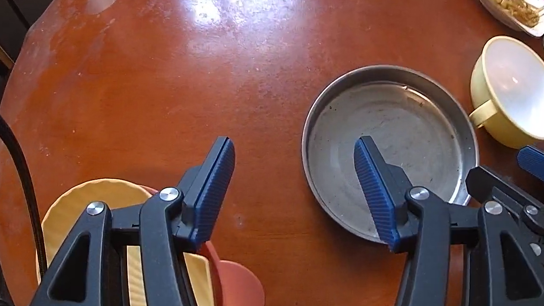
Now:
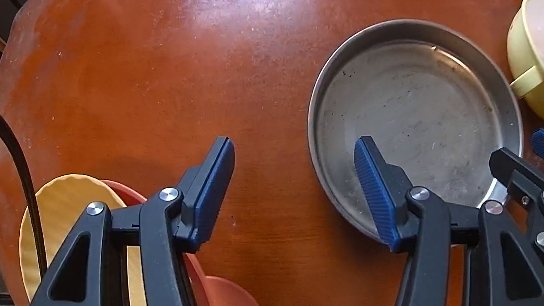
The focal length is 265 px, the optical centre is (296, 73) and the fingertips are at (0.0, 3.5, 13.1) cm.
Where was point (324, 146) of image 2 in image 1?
[314, 165]
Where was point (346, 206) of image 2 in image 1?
[332, 211]
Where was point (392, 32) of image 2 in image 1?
[370, 75]
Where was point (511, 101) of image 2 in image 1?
[469, 129]
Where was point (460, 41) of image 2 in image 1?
[427, 82]
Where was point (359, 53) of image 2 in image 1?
[343, 91]
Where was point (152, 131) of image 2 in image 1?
[170, 149]
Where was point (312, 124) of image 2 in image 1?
[305, 147]
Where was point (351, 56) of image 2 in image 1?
[337, 94]
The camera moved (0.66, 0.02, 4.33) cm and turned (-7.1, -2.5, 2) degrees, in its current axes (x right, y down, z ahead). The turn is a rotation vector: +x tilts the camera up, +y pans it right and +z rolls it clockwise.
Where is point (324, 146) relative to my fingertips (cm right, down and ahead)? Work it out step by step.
In image 1: (314, 165)
Lens distortion: too large to triangulate
Depth by eye: about 14.2 cm
Right of the camera = (x - centre x) * depth / focal length = (324 - 296) * 14.2 / 265 = 1.5 cm
Down from the camera = (y - centre y) * depth / focal length = (146 - 73) * 14.2 / 265 = 3.9 cm
Offset = (right, down, depth) - fingertips = (1.5, 3.9, 14.2) - (0.0, 3.5, 13.1) = (1.5, 0.4, 1.1) cm
Between the fingers? maybe
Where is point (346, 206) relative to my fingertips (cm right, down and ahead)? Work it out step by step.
In image 1: (332, 211)
Lens distortion: too large to triangulate
Depth by eye: about 12.8 cm
Right of the camera: about 2.7 cm
Down from the camera: about 7.1 cm
Offset = (right, down, depth) - fingertips = (2.7, 7.1, 12.8) - (0.0, 3.5, 13.1) = (2.7, 3.6, -0.3) cm
Between the fingers? no
